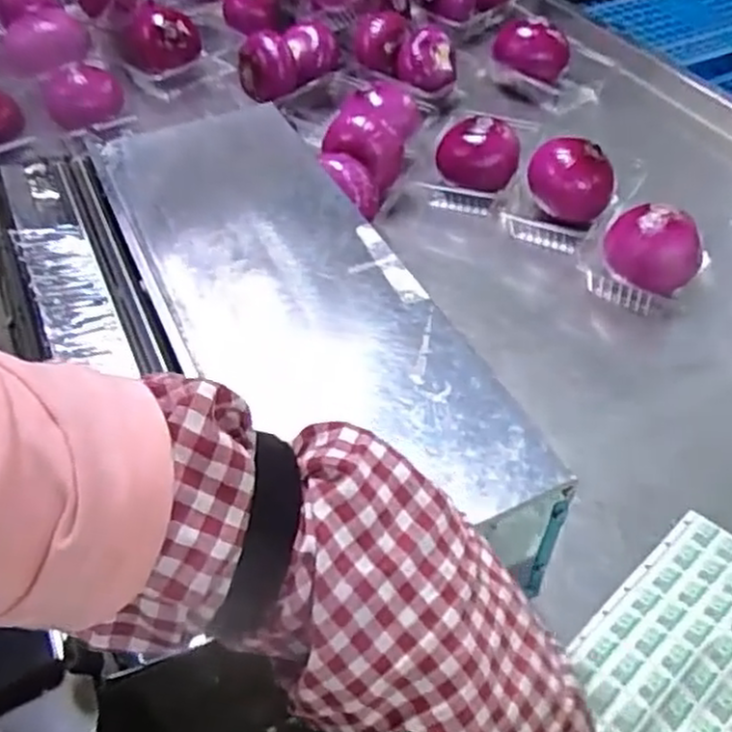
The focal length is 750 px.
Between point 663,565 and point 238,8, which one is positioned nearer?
point 663,565

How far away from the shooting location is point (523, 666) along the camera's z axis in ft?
1.026

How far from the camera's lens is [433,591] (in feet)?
0.943

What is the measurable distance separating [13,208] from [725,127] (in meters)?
0.896

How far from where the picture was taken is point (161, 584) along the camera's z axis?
25.0cm

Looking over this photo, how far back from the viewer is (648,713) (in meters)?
0.497

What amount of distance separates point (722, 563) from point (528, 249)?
1.343ft

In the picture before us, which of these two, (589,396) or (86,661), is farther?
(589,396)

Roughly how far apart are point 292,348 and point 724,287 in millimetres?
515

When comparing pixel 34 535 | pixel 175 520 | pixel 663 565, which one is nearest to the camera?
pixel 34 535

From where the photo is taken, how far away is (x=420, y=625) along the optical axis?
0.282 meters

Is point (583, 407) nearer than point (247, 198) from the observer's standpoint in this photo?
No

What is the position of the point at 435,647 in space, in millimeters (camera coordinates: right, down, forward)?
(26, 106, 283)

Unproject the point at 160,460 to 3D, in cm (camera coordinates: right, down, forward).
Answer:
(-6.8, 3.1, 24.6)

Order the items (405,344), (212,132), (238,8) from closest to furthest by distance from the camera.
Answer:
(405,344) → (212,132) → (238,8)

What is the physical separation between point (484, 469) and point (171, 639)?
0.756 ft

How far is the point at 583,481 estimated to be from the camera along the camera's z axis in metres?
0.633

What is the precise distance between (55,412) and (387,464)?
12.3 centimetres

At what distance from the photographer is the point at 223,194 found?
0.639 meters

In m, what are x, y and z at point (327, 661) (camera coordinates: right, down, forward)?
(-0.014, 0.107, 0.272)

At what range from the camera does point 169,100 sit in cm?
108.7

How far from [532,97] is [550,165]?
0.262 metres

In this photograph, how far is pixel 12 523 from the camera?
215 mm
